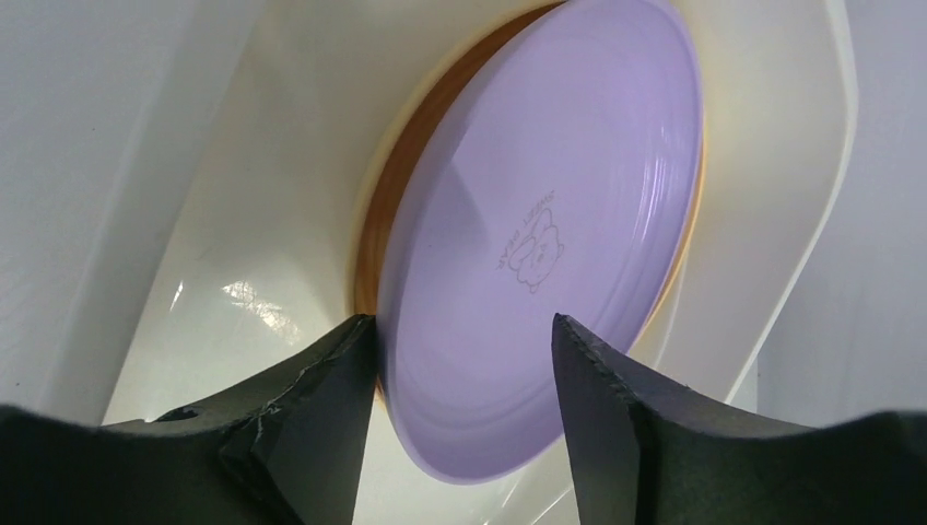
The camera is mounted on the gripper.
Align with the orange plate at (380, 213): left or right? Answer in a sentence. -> Compared with the jaws, the orange plate at (380, 213) is off to the left.
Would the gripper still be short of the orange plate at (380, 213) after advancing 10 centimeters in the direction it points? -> no
